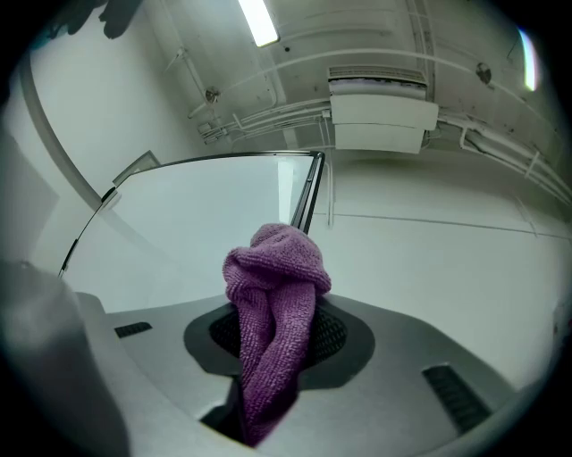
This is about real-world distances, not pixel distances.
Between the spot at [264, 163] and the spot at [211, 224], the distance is 16.0cm.
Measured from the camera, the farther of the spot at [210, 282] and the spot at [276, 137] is the spot at [276, 137].
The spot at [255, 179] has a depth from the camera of 22.8cm.
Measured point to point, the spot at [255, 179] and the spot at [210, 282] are 17.5cm apart.
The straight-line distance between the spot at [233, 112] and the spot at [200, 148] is 71.6cm.
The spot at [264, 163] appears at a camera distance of 25.9cm.
